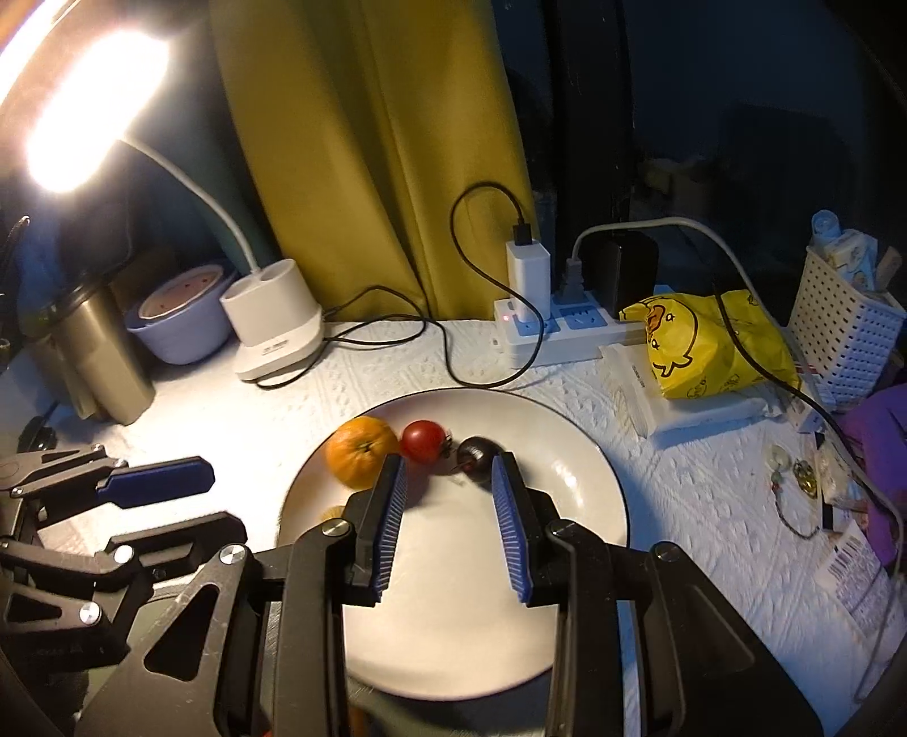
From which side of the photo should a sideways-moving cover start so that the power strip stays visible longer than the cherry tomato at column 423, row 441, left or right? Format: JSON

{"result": "left"}

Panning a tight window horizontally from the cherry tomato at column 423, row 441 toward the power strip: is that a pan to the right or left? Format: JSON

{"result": "right"}

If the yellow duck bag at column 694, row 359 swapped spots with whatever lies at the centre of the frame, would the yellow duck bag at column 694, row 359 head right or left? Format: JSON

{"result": "left"}

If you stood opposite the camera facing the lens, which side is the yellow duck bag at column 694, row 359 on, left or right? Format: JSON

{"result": "left"}

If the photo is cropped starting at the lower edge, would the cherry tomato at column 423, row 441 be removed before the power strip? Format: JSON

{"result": "yes"}

